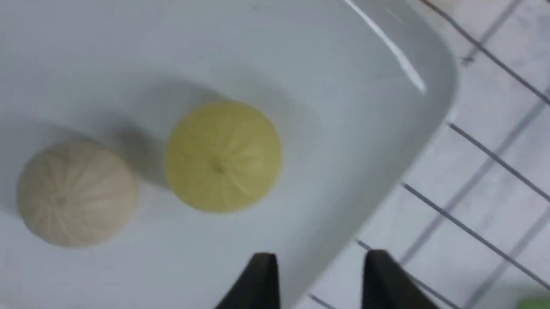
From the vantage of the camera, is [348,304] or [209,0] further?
[348,304]

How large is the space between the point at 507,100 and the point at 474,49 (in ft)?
0.108

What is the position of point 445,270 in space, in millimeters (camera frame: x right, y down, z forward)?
(96, 65, 261)

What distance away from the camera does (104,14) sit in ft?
0.790

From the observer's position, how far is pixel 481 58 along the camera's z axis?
24.5cm

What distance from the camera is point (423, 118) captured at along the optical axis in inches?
9.27

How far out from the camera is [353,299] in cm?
26.4

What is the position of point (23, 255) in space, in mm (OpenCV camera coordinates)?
(-133, 54, 258)

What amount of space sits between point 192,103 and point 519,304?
21.3 cm

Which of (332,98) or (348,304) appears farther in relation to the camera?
(348,304)

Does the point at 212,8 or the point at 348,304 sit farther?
the point at 348,304

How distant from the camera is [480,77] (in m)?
0.246

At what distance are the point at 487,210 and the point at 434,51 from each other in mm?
96

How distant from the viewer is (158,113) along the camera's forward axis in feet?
0.810

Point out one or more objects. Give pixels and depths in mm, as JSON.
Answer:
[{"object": "white plate", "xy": [267, 32], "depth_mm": 239}, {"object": "beige bun", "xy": [76, 192], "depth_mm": 213}]

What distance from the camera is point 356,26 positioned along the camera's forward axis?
233 millimetres

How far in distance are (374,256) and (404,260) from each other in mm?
163

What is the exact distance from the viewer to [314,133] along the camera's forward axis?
0.246 meters
